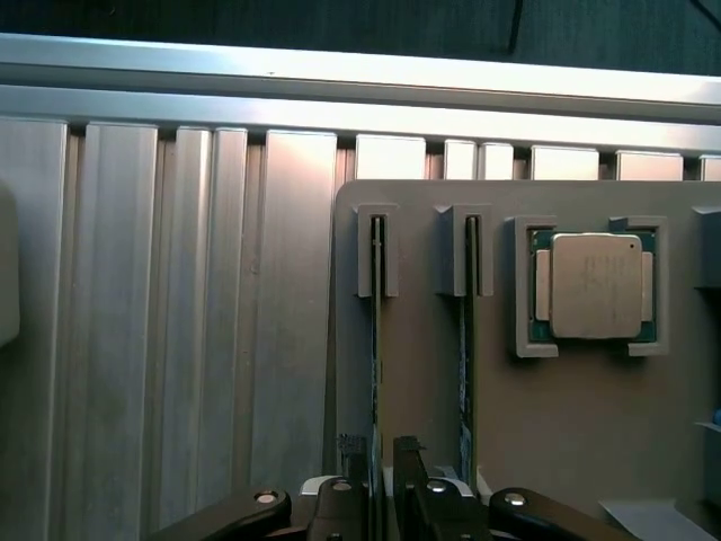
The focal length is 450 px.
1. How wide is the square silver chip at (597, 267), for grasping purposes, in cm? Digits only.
3.8
